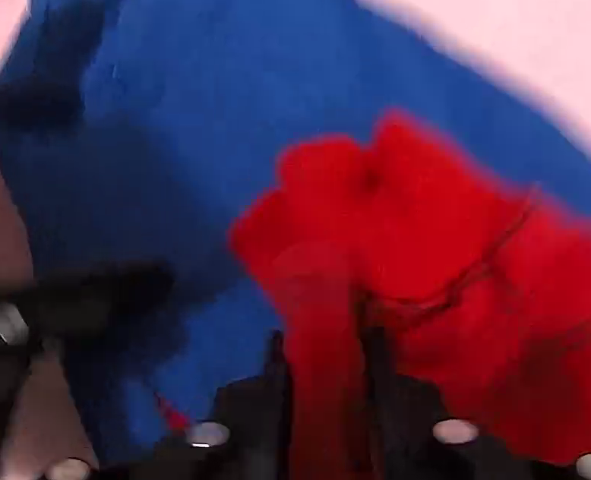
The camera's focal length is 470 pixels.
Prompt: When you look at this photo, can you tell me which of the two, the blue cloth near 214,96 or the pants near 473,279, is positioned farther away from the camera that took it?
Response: the blue cloth

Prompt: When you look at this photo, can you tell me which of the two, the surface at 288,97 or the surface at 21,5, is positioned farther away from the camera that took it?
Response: the surface at 21,5

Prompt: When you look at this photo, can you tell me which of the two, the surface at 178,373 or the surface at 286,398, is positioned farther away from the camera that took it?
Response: the surface at 178,373

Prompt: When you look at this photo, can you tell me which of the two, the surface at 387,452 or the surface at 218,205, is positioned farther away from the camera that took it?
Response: the surface at 218,205

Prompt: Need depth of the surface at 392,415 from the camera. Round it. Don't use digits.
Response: eight centimetres

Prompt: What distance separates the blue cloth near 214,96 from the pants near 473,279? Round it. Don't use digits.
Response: twelve centimetres

